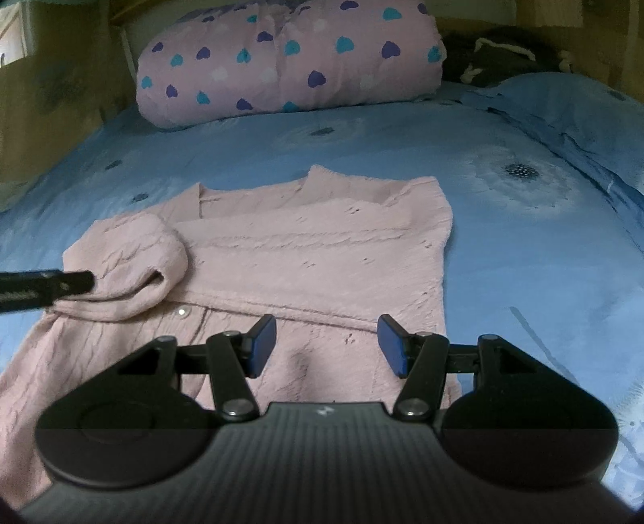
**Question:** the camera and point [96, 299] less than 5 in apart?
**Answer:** no

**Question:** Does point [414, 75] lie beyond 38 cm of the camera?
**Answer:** yes

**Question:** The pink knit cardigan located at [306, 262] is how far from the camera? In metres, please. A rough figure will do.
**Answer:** Roughly 0.25 m from the viewpoint.

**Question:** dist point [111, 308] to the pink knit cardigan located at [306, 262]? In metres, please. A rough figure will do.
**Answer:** About 0.19 m, straight-line.

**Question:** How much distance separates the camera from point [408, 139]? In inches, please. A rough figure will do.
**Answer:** About 18 in.

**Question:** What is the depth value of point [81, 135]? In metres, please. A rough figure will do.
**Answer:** That's 0.92 m.

